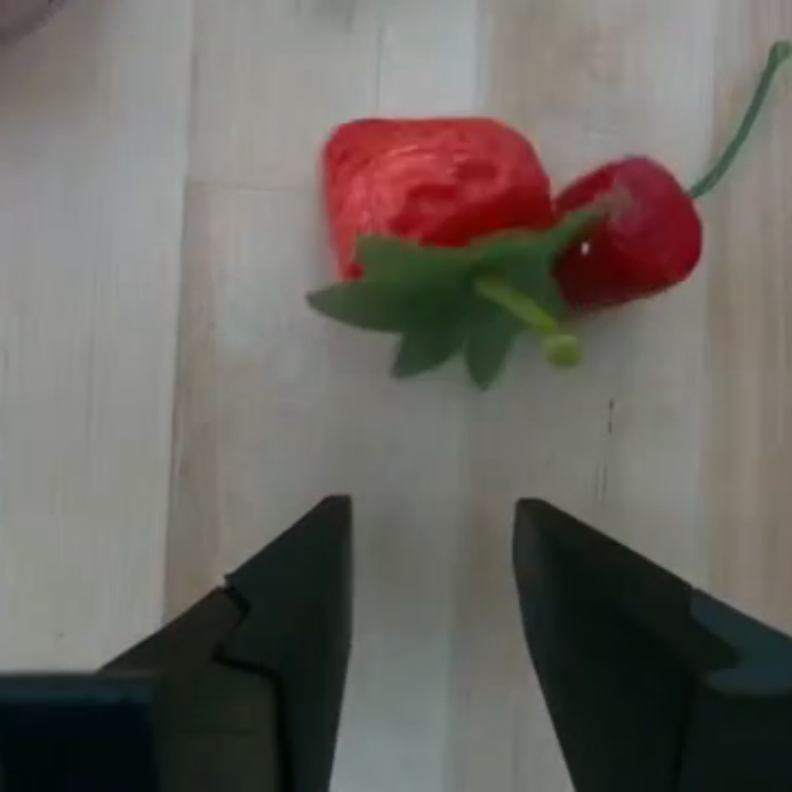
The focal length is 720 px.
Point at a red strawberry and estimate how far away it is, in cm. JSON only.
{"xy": [423, 188], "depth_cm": 9.1}
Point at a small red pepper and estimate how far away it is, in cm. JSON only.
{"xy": [630, 232], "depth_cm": 10.2}
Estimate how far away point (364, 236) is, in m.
0.092
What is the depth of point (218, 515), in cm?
11.1
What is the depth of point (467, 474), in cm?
11.7
